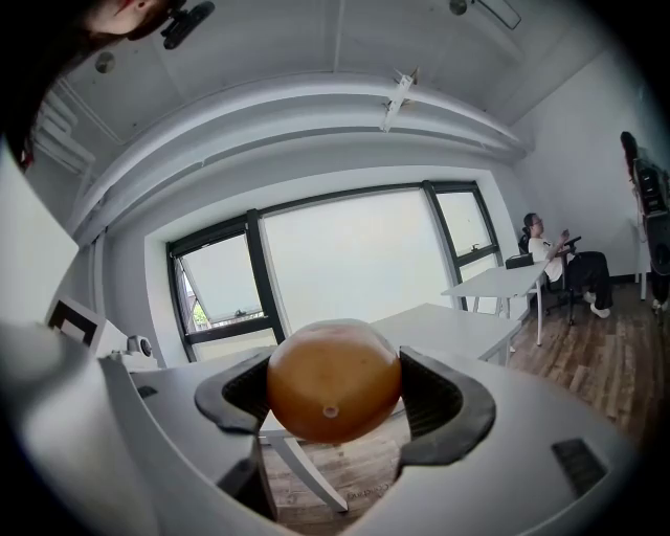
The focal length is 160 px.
### Could you estimate how far the point at (393, 143) is from the camera?
Options: 106 cm | 62 cm | 184 cm
106 cm

### Find the distance between the point at (354, 254) and the camera.
Options: 266 cm | 381 cm | 130 cm | 186 cm
130 cm

### Is the orange round fruit located at (333, 380) less than 4 cm away from where the picture was taken?
Options: No | Yes
No

### Would you say the point at (404, 147) sits under 250 cm away from the camera?
Options: Yes | No
Yes

